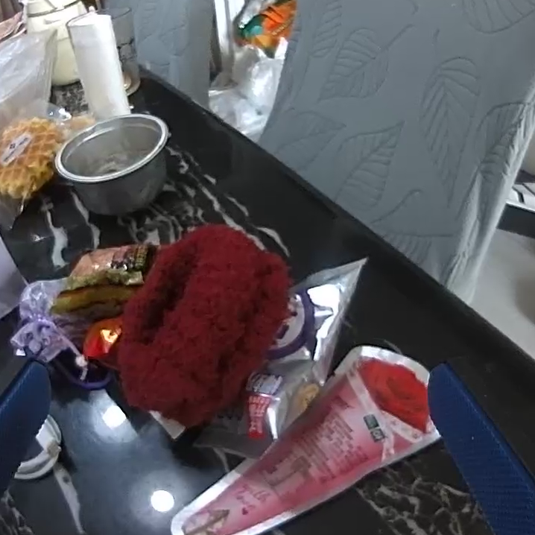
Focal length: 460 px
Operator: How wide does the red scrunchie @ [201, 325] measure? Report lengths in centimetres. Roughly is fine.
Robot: 7 centimetres
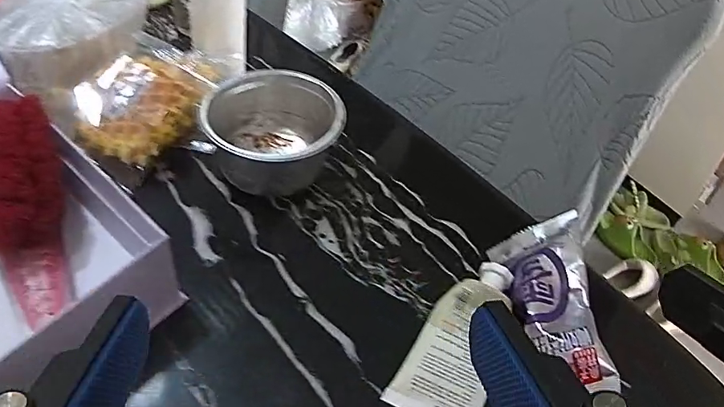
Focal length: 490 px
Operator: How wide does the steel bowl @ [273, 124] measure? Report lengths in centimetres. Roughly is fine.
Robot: 10 centimetres
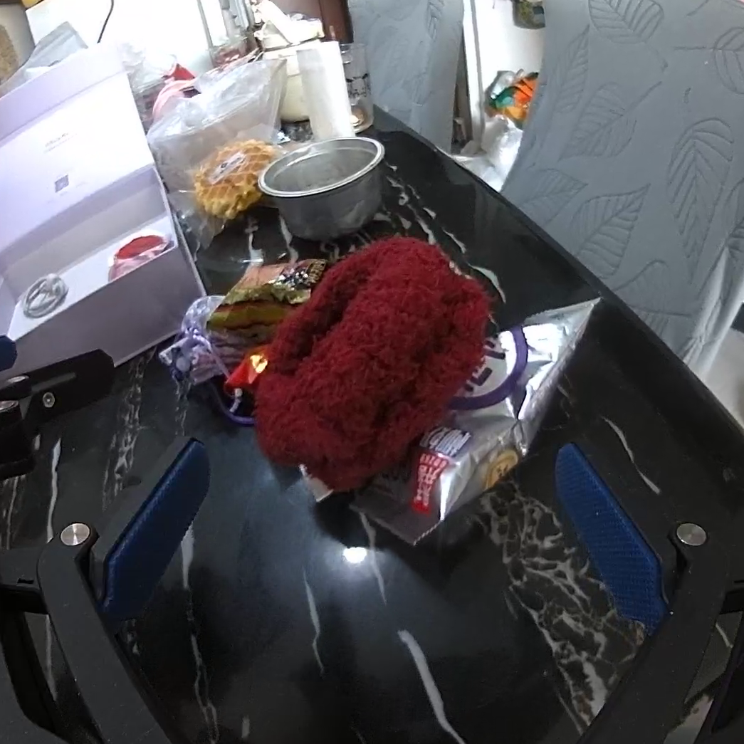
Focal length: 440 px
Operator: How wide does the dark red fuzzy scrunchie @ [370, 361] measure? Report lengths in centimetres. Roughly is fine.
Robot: 9 centimetres
